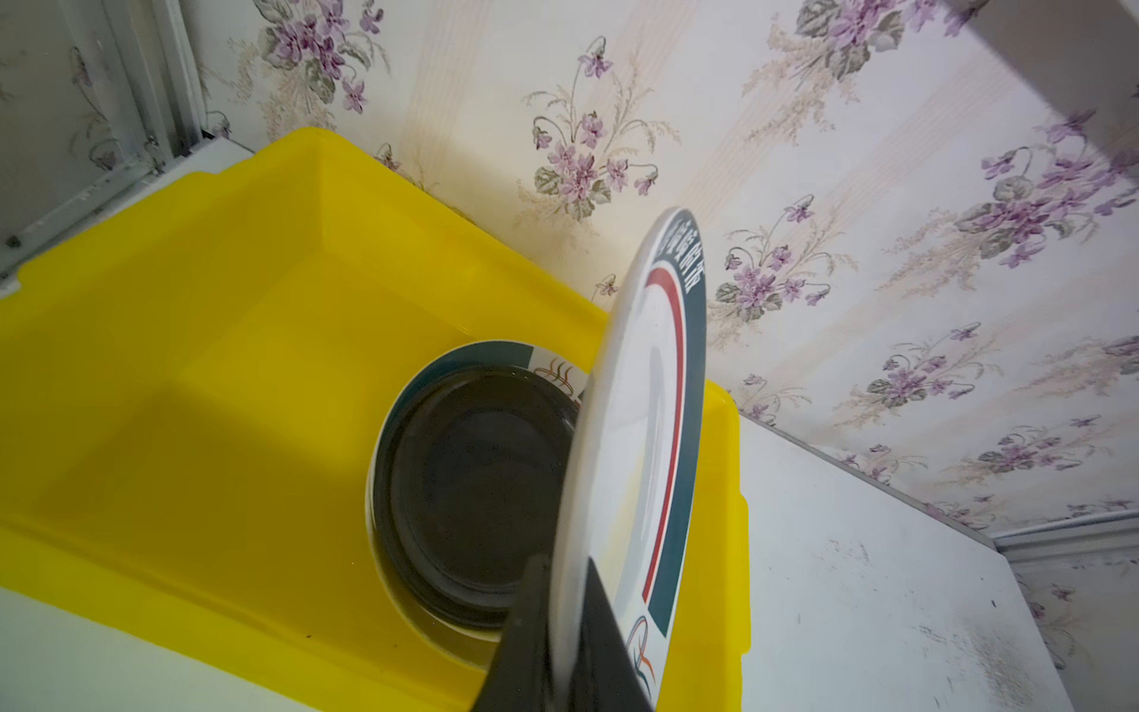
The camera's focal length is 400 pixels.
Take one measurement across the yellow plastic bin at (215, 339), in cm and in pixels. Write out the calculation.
Actual size ≈ 25.5 cm
Edge pixels: (178, 651), (370, 157)
Size in the image = sqrt((370 - 178)^2 + (651 - 157)^2) = 530 px
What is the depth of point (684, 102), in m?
0.311
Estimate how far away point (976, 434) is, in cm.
50.4
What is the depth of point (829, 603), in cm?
39.9
